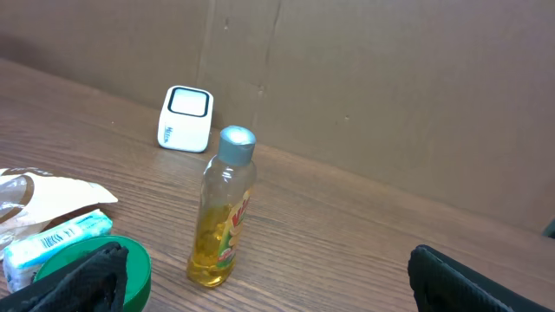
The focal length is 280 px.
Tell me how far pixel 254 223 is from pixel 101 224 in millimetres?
190

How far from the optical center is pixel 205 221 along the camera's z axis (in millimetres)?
252

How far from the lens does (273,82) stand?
0.599 meters

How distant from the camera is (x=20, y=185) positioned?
26.8 centimetres

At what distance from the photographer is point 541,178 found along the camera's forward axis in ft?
1.814

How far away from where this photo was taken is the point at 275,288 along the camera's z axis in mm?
306

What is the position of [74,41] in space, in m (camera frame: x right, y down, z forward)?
(-0.484, -0.273, 0.670)

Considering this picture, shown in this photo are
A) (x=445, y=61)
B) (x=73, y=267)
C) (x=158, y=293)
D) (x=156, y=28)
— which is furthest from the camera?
(x=156, y=28)

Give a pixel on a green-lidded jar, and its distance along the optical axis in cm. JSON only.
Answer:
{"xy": [139, 275], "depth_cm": 18.8}

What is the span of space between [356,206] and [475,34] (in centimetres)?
36.9

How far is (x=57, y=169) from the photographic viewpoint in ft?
1.277

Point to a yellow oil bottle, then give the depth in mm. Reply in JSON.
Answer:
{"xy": [224, 212], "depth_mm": 246}

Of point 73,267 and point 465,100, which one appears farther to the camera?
point 465,100

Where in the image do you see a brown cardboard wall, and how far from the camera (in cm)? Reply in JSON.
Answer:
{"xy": [391, 87], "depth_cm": 55.1}

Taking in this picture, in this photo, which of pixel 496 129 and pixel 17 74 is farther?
pixel 17 74

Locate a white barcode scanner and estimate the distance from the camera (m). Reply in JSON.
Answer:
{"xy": [185, 119], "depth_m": 0.506}

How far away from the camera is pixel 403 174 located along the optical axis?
60.9cm

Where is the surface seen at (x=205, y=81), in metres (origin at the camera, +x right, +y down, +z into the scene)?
(-0.155, -0.164, 0.632)

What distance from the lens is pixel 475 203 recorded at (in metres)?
0.598

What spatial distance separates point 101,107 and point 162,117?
20.8 cm

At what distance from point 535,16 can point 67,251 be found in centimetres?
70.2
